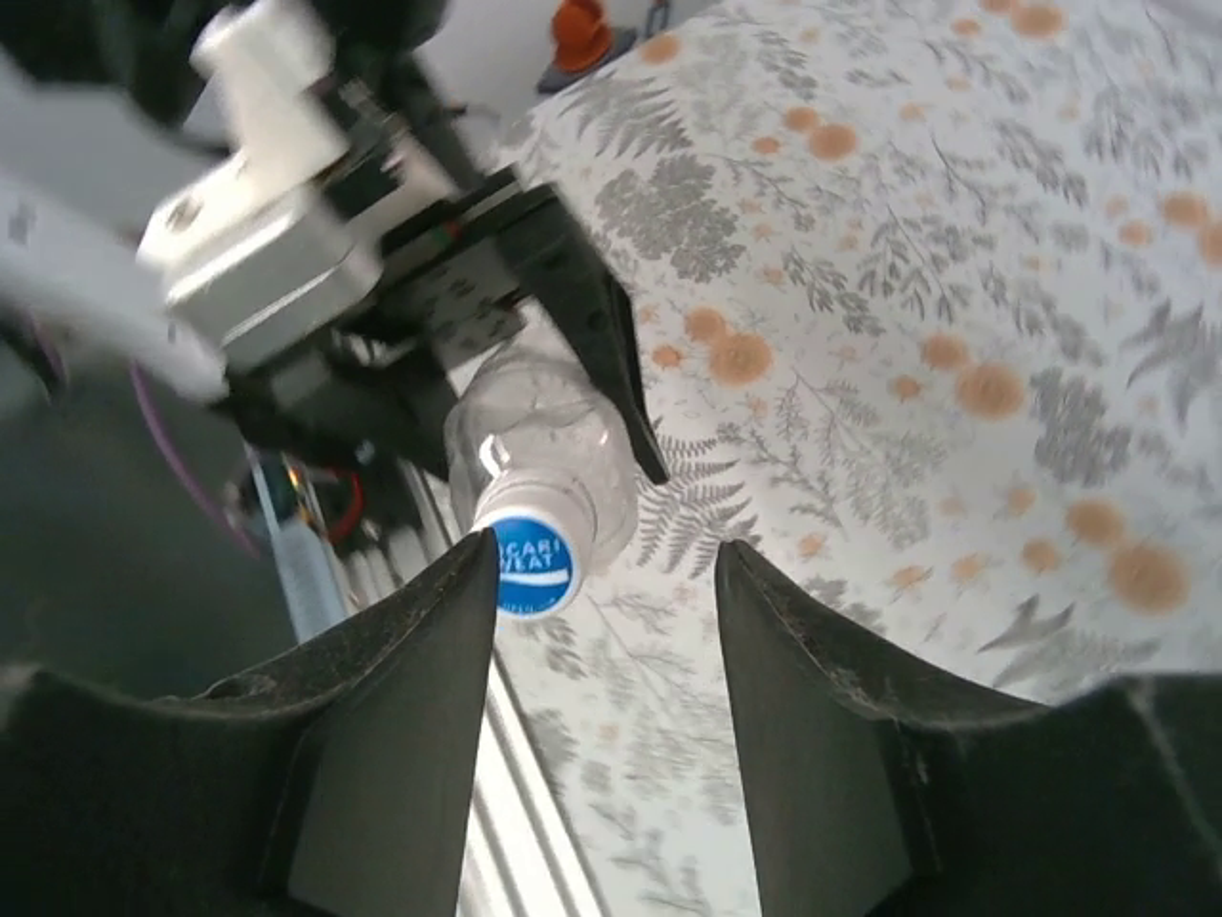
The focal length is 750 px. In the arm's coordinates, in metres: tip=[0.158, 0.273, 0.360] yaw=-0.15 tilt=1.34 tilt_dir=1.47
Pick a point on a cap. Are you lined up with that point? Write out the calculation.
Cap: at (537, 511)
Where the gripper would land if lowered straight down: (745, 740)
Offset right in the image ≈ -0.020 m
Offset up in the image ≈ 0.016 m
Image right, in the arm's axes = (cos(yaw), sin(yaw)) = (cos(-0.15), sin(-0.15)) = (0.989, -0.149)
Image up, in the arm's axes = (-sin(yaw), cos(yaw)) = (0.149, 0.989)
Move = offset right * image right + offset up * image up = -0.020 * (0.989, -0.149) + 0.016 * (0.149, 0.989) = (-0.017, 0.019) m
Goal = tip + move = (0.158, 0.273) + (-0.017, 0.019) = (0.141, 0.292) m
Length of the move = sqrt((-0.017)^2 + 0.019^2) = 0.025 m
Lined up (within 0.02 m)? 0.025 >= 0.02, so no
